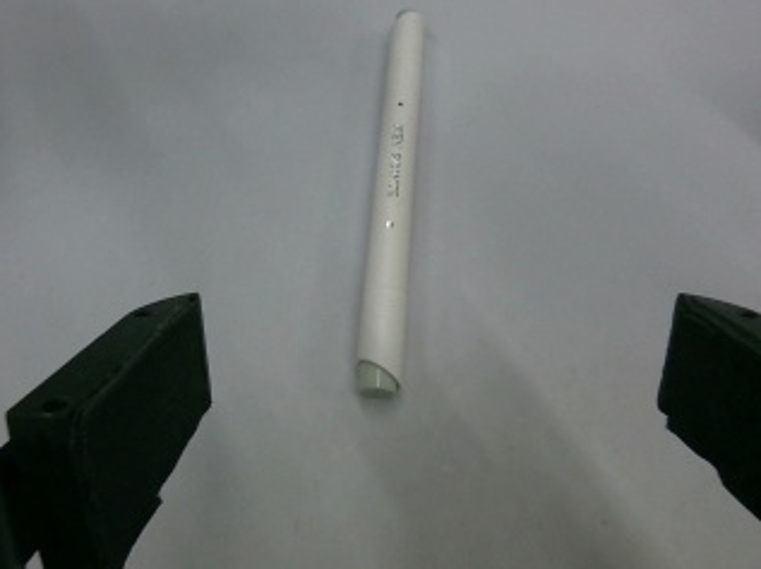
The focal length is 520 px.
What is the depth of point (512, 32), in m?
0.21
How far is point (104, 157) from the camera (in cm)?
17.9
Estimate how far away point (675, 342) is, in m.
0.09
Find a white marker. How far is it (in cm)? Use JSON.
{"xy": [385, 298], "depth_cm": 14.5}
